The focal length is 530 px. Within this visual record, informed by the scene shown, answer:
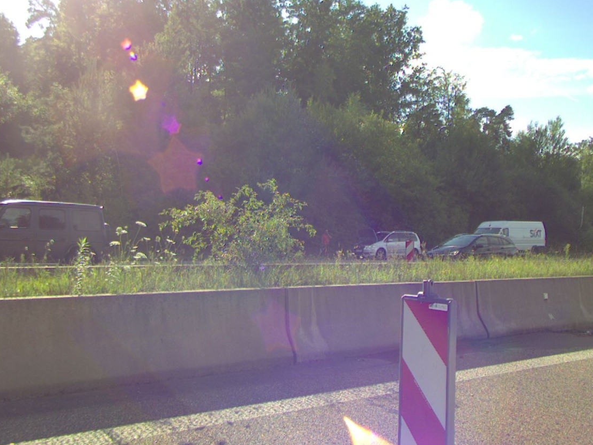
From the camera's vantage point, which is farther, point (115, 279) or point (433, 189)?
point (433, 189)

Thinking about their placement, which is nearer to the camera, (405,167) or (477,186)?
(405,167)

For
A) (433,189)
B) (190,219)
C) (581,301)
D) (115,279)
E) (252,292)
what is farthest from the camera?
(433,189)

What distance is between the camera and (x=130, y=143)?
30937 millimetres

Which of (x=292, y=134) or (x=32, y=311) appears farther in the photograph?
(x=292, y=134)

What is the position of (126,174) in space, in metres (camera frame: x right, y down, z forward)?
(-9.65, -2.65, 29.21)

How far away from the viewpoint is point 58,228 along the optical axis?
43.1ft

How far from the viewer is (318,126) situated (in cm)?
3281

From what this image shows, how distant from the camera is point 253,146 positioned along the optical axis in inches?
1271

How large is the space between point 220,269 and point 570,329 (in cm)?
576

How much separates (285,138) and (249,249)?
2609 cm

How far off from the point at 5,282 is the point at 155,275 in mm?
1692

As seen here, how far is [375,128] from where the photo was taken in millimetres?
36027

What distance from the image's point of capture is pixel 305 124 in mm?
33528

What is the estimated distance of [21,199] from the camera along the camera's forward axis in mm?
23758

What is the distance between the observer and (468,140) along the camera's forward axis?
43.1 m

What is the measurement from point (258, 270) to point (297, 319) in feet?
4.14

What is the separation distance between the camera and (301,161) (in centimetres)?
3315

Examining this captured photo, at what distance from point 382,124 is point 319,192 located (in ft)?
21.6

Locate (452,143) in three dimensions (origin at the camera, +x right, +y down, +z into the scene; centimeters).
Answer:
(1209, -596, 4298)

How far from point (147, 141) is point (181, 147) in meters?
2.20

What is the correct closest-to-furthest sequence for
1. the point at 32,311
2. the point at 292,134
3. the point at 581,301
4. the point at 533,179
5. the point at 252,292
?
the point at 32,311 → the point at 252,292 → the point at 581,301 → the point at 292,134 → the point at 533,179

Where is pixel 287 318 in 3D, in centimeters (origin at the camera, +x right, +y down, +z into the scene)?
(-12, 109, 625)
